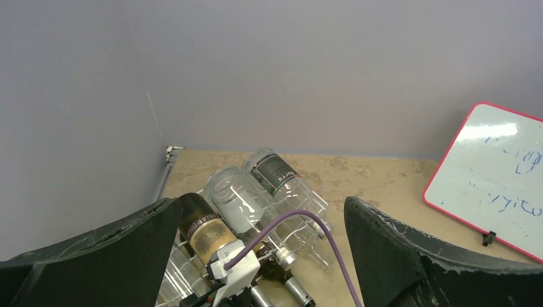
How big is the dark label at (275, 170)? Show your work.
Physical span ~ 7.1 cm
Edge pixels: (261, 185), (285, 161)
Span in the image = sqrt((285 - 261)**2 + (185 - 161)**2) = 34 px
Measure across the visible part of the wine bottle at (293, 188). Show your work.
Physical span ~ 7.3 cm
Edge pixels: (279, 201), (305, 179)
Span in the image = sqrt((305 - 279)**2 + (201 - 179)**2) = 34 px
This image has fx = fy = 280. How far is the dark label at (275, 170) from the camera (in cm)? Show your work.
Distance = focal length * physical span / span in the image = 280 * 7.1 / 34 = 58.5 cm
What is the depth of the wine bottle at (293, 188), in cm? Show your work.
Distance = focal length * physical span / span in the image = 280 * 7.3 / 34 = 60.1 cm
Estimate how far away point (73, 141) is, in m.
0.476
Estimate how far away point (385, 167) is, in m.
0.862
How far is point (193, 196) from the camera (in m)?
0.551
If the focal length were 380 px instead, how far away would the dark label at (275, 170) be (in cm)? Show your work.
Distance = focal length * physical span / span in the image = 380 * 7.1 / 34 = 79.4 cm
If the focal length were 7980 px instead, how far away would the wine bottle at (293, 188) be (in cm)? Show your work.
Distance = focal length * physical span / span in the image = 7980 * 7.3 / 34 = 1713.4 cm
